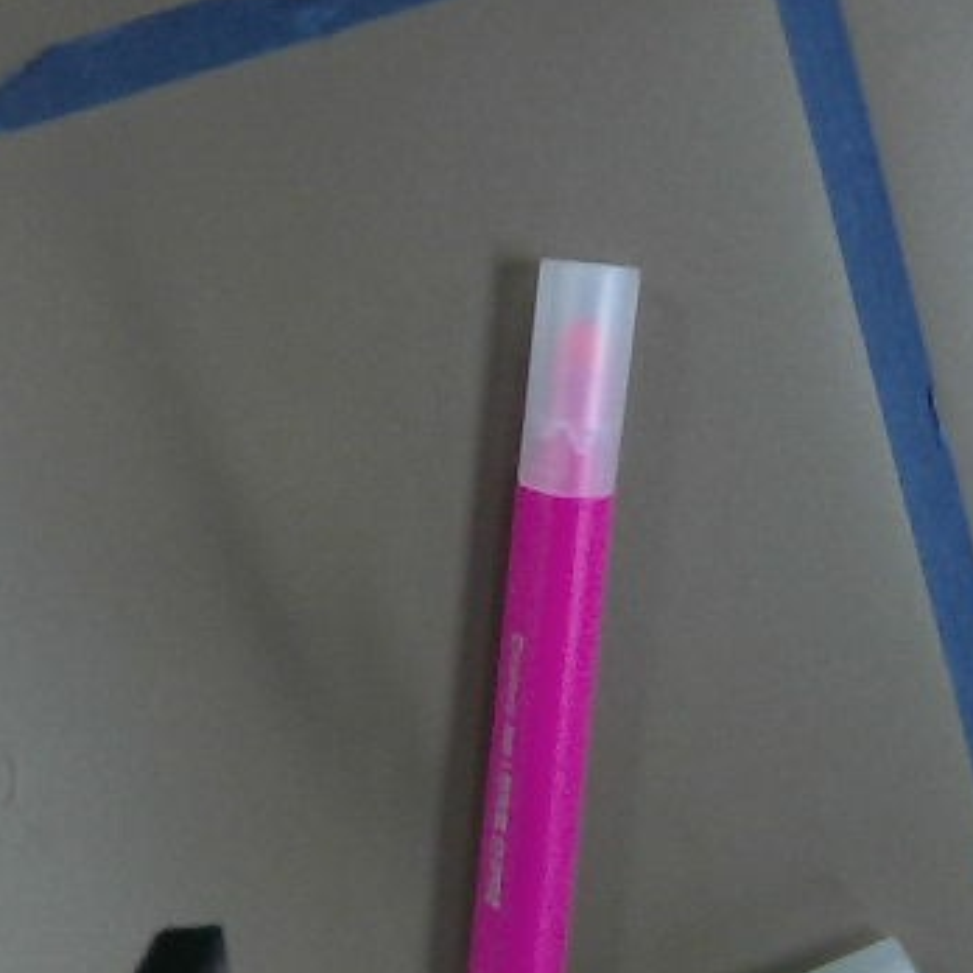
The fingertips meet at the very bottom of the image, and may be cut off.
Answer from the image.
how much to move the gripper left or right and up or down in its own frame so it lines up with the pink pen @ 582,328 Aligning the claw with the pink pen @ 582,328 in the gripper's own frame takes 0.2 centimeters left and 7.6 centimeters up.
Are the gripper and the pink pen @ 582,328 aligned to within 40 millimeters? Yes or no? No.
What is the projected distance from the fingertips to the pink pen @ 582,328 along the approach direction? Only counting the approach direction, the pink pen @ 582,328 is forward of the fingertip plane by 4.3 centimeters.
